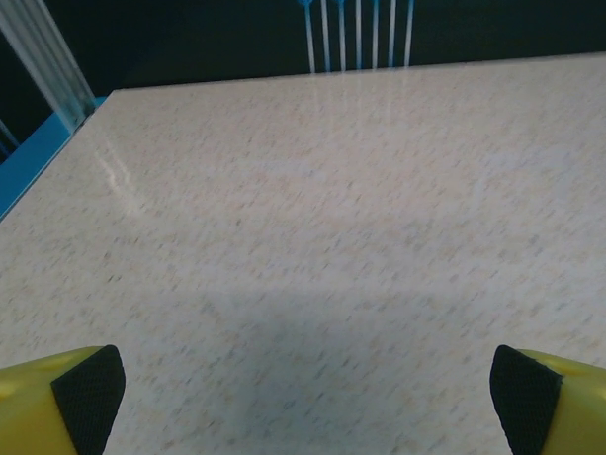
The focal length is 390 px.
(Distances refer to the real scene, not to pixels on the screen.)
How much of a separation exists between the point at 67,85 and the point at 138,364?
424 millimetres

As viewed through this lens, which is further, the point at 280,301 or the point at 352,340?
the point at 280,301

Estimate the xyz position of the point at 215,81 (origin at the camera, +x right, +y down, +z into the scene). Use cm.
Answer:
(-11.2, -18.5, 48.6)

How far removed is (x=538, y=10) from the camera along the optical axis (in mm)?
401

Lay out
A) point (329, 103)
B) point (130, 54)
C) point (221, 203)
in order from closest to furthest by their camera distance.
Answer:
point (221, 203) → point (329, 103) → point (130, 54)

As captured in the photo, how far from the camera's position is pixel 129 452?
0.637ft

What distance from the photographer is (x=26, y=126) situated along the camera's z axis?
45.6 cm

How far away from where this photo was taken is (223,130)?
400 mm

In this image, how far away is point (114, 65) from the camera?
1.594ft

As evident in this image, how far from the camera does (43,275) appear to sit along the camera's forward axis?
0.937ft

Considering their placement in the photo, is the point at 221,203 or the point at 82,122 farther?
the point at 82,122

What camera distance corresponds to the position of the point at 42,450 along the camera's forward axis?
0.07 m

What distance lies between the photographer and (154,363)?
227 millimetres

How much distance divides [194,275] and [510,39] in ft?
1.37

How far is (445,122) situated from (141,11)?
0.36 meters

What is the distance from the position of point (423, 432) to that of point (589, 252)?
163mm

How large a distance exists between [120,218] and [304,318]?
188mm

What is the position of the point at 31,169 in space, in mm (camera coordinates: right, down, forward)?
(-304, -65, 423)

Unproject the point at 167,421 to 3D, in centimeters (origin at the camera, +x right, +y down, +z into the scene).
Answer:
(-7.2, 10.3, 20.2)

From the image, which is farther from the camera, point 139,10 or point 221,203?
point 139,10

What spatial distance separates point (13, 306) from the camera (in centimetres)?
26.9

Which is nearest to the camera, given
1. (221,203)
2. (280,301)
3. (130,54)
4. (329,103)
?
(280,301)

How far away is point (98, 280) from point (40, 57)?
34.5 cm
